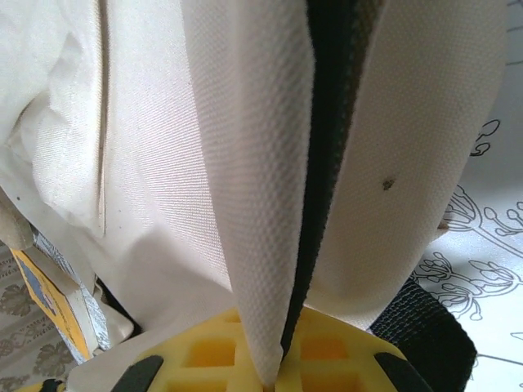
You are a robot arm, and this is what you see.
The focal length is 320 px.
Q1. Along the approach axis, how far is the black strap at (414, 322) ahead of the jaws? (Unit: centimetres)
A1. 1.6 centimetres

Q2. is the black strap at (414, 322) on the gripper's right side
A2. yes

